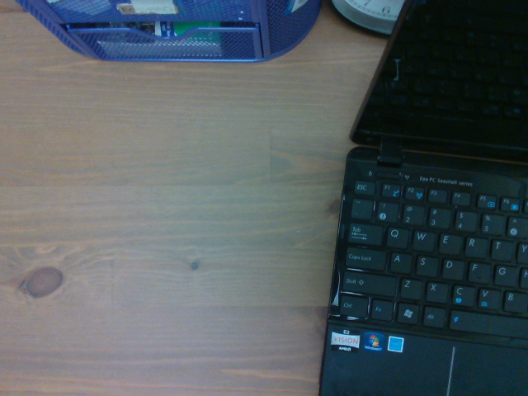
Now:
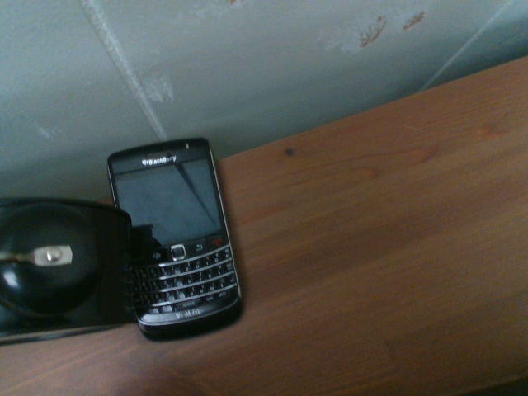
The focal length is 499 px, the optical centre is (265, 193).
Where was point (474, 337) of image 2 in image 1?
out of view
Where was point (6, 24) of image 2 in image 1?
out of view
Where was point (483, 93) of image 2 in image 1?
out of view
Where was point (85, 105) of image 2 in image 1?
out of view
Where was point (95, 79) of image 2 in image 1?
out of view
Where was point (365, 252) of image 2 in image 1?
out of view
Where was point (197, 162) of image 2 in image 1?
out of view
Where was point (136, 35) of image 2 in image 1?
out of view
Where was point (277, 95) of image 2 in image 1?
out of view
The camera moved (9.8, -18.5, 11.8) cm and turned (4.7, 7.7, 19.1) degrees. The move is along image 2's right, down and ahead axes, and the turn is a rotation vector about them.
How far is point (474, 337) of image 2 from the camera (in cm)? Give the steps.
Same point in image 1: out of view, so can't triangulate
Depth ≈ 27.8 cm
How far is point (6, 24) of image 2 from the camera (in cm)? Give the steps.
Same point in image 1: out of view, so can't triangulate
Depth ≈ 17.5 cm
